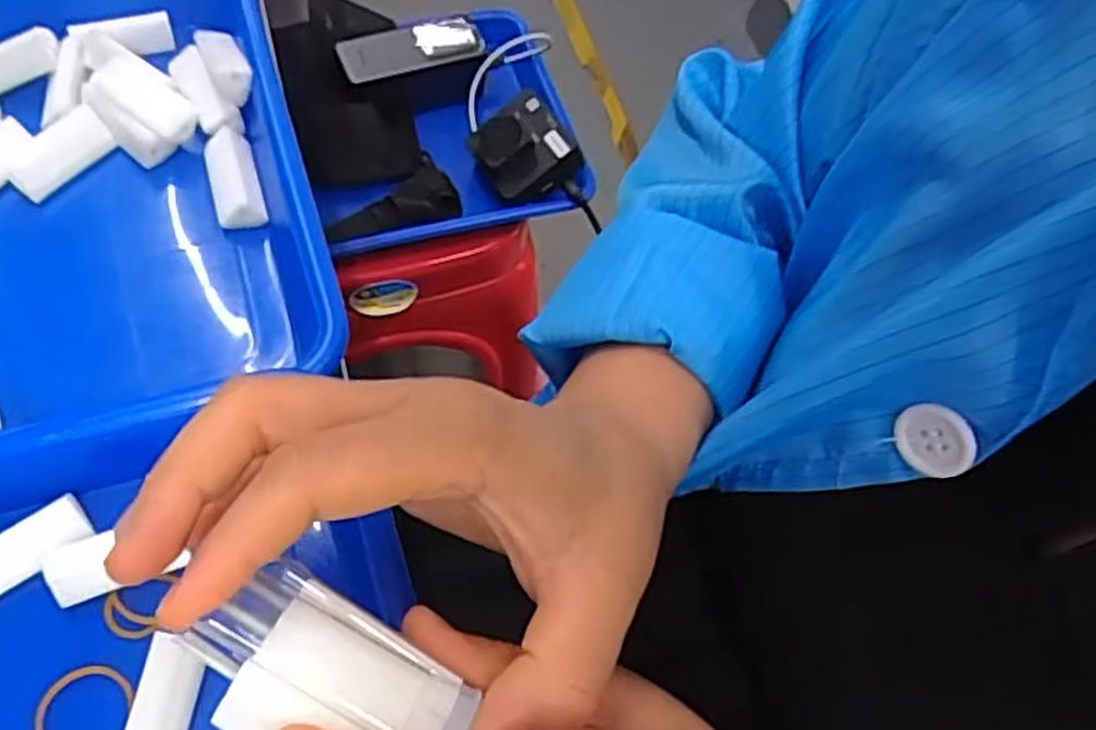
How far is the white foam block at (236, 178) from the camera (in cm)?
35.7
